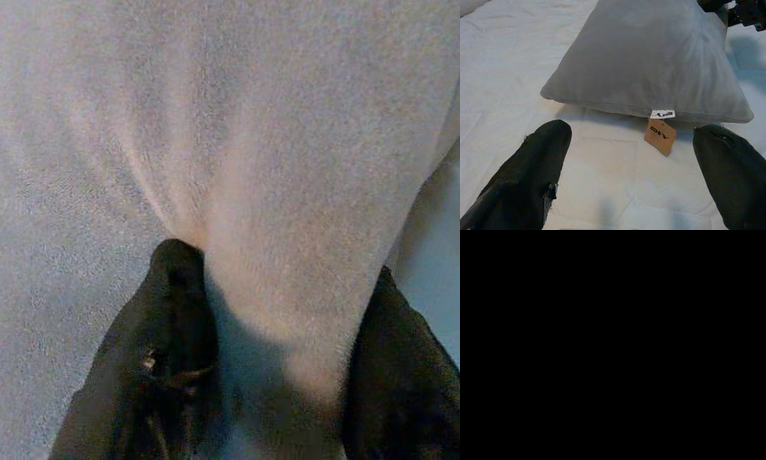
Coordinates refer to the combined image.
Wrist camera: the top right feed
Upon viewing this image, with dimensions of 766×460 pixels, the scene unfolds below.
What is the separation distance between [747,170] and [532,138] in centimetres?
8.0

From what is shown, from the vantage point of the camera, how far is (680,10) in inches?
9.19

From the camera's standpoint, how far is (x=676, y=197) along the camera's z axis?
0.232 metres

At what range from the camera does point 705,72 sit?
0.209 m

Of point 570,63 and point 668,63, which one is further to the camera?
point 570,63

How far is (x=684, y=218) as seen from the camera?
8.69 inches

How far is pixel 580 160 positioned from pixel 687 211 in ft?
0.498

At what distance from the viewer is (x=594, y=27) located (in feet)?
0.891

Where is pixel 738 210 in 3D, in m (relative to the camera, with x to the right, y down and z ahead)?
(0.043, 0.033, 0.067)

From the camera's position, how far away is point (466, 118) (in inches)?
15.11

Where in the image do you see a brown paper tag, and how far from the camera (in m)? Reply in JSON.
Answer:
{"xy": [660, 135], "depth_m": 0.257}

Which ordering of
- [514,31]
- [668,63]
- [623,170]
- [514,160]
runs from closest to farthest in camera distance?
[514,160], [668,63], [623,170], [514,31]

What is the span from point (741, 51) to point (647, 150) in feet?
0.870

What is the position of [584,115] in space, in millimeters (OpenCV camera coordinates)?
(-52, 0, 328)

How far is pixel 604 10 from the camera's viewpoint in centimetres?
27.7

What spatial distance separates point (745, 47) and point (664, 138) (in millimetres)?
260

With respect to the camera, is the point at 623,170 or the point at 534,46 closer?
the point at 623,170

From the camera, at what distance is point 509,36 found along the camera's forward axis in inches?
22.67
